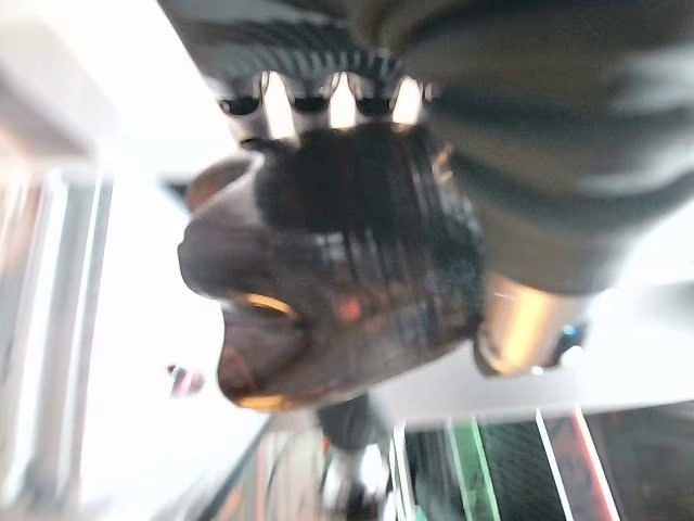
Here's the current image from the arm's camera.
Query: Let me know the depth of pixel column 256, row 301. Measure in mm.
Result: 73
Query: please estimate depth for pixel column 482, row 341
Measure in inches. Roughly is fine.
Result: 3
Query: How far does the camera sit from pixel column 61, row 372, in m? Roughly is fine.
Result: 0.27
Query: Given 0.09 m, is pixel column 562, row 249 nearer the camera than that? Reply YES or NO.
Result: YES.
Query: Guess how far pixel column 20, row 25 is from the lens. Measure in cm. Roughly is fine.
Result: 12
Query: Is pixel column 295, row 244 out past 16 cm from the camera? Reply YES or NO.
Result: NO.
